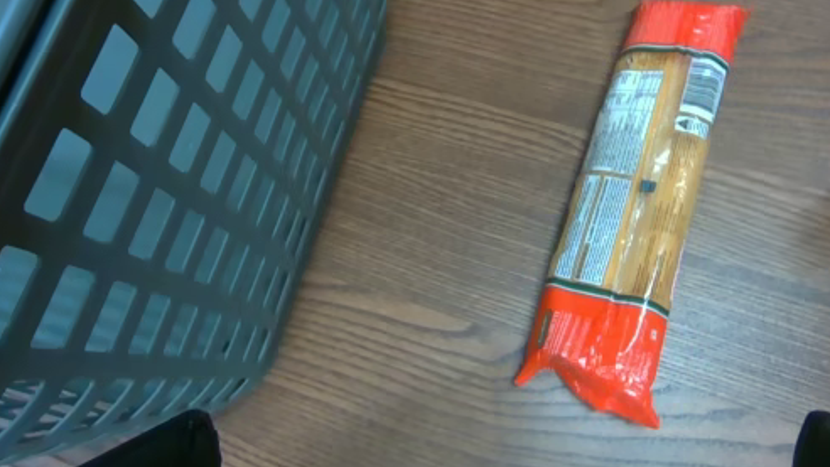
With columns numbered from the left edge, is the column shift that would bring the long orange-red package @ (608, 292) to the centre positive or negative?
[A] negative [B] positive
[A] negative

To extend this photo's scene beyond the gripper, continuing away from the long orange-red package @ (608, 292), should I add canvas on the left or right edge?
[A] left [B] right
[A] left

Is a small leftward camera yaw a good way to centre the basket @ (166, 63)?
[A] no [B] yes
[B] yes

